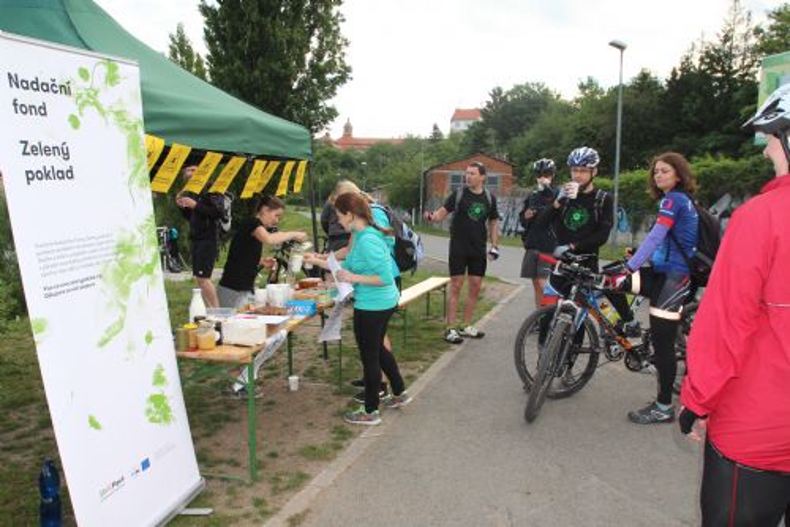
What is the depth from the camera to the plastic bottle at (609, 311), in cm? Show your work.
Opposite edges: (597, 298), (616, 324)
Real size parallel to the image plane ≈ 25.9 cm
Size in pixels = sqrt((616 - 597)^2 + (324 - 298)^2) = 32 px
Focal length ≈ 620 px
Depth = focal length * real size / size in pixels = 620 * 25.9 / 32 = 501.8 cm
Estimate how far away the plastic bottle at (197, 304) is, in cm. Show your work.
Opposite edges: (192, 288), (194, 320)
Real size parallel to the image plane ≈ 20.8 cm
Size in pixels = sqrt((194 - 192)^2 + (320 - 288)^2) = 32 px
Depth = focal length * real size / size in pixels = 620 * 20.8 / 32 = 403.0 cm
